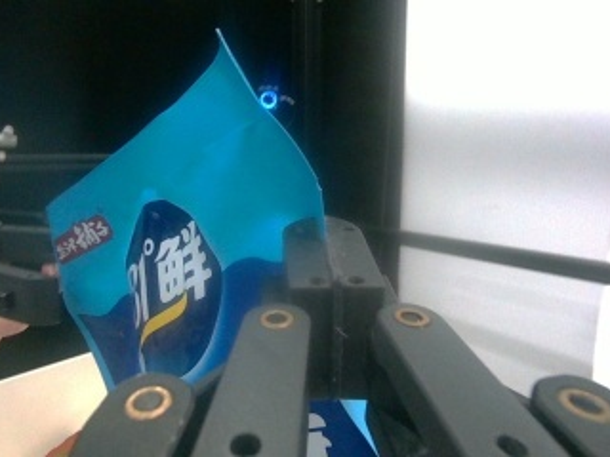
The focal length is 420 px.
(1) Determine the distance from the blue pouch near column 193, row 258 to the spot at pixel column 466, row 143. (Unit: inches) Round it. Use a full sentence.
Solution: From the blue pouch near column 193, row 258 to the spot at pixel column 466, row 143 it is 63in.
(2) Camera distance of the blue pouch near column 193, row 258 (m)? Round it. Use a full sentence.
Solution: Relative to the camera, the blue pouch near column 193, row 258 sits at a depth of 0.14m.
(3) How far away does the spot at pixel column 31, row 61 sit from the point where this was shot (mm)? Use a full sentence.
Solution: The spot at pixel column 31, row 61 lies at roughly 1096mm from the camera.
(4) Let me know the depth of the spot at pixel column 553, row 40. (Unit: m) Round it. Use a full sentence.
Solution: The depth of the spot at pixel column 553, row 40 is 1.33m.
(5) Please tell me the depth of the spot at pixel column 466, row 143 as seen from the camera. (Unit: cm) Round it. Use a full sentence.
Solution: Seen from the camera, the spot at pixel column 466, row 143 lies at a depth of 158cm.
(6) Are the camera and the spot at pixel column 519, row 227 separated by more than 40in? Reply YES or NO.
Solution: YES.
